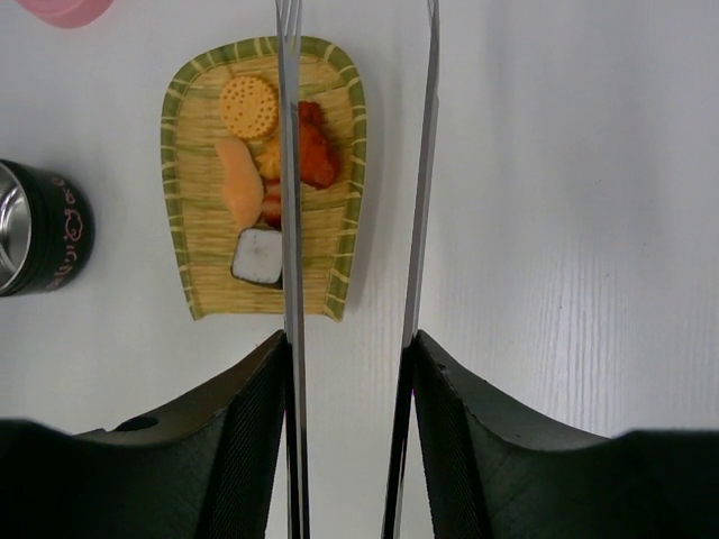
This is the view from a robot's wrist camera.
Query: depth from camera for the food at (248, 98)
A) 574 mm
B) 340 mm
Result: B) 340 mm
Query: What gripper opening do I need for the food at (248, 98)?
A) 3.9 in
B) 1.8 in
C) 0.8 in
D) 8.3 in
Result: B) 1.8 in
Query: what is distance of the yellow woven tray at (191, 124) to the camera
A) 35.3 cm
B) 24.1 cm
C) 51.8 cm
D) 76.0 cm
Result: A) 35.3 cm
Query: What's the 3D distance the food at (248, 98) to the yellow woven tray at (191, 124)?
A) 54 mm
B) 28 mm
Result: A) 54 mm
